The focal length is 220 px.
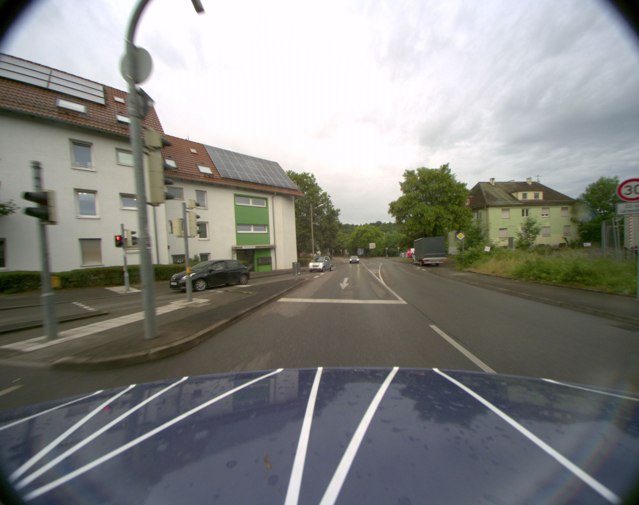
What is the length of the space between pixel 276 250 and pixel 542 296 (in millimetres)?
20952

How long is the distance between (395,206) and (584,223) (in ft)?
89.7

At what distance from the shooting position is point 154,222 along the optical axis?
14.7 metres

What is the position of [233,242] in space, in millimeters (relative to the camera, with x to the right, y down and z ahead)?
(-8264, -1202, 21329)

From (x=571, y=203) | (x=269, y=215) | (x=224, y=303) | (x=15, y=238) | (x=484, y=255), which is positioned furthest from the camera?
(x=571, y=203)

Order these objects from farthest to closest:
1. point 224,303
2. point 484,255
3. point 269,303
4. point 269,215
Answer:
point 269,215 > point 484,255 > point 224,303 > point 269,303

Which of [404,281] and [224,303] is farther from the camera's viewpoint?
[404,281]

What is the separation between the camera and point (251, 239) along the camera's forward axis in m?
22.5

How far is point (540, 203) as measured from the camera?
33284mm

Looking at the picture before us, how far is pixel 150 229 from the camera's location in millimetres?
14646

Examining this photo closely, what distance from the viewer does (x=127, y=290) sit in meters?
11.1

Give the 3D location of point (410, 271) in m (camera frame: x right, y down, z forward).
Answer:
(8.23, 1.48, 20.64)

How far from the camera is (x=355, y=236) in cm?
7602

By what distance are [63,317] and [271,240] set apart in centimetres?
1781

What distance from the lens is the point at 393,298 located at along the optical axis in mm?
8188

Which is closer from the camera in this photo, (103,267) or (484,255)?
(103,267)

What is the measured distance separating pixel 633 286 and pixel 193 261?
2278cm

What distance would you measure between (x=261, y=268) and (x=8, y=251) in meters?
15.4

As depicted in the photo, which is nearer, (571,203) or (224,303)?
(224,303)

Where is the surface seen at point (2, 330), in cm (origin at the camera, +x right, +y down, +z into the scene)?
(-800, 189, 564)

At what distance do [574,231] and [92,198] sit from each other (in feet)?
191

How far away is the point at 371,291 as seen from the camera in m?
9.75

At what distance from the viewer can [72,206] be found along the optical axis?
12276 millimetres
